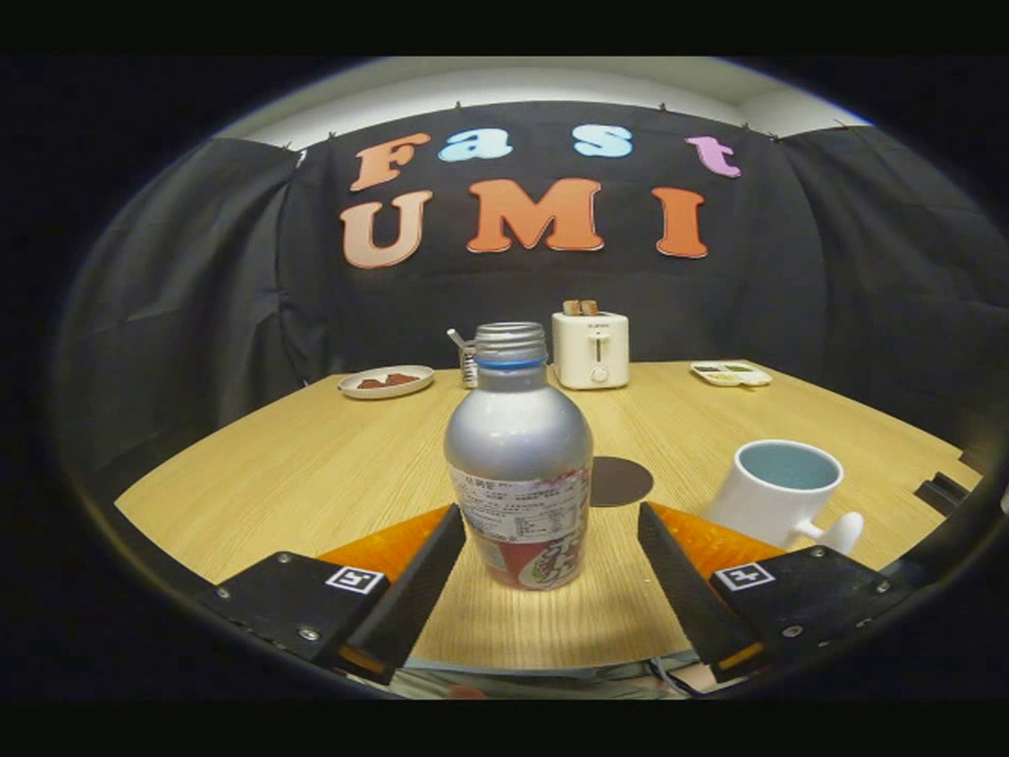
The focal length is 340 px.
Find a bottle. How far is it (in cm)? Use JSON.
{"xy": [519, 462], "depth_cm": 12.8}
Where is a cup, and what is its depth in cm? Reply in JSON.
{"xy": [785, 495], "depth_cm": 12.7}
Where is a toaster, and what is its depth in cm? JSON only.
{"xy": [590, 348], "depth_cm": 57.1}
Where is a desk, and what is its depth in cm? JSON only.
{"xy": [301, 472], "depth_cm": 30.2}
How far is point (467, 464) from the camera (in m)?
0.134
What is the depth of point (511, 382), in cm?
13.4
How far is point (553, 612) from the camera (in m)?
0.151
